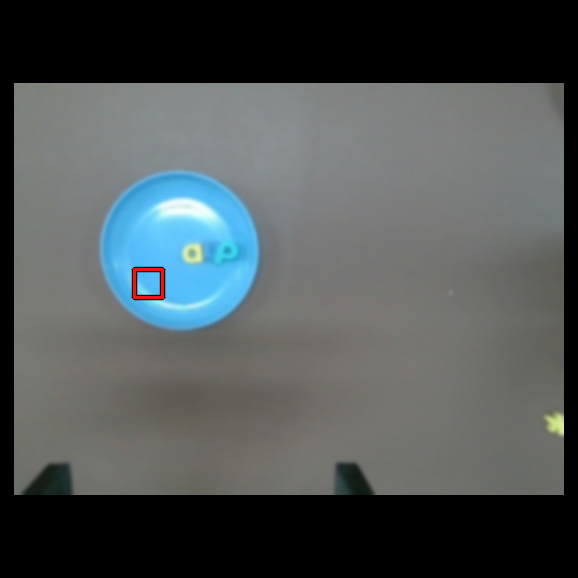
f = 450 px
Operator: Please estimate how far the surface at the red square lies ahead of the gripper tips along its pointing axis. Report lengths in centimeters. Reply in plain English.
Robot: Around 42.3 centimetres forward.
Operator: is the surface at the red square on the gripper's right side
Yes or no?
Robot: no
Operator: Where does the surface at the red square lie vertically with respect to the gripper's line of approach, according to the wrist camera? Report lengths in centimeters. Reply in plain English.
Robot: 5.2 centimetres up in the tool frame.
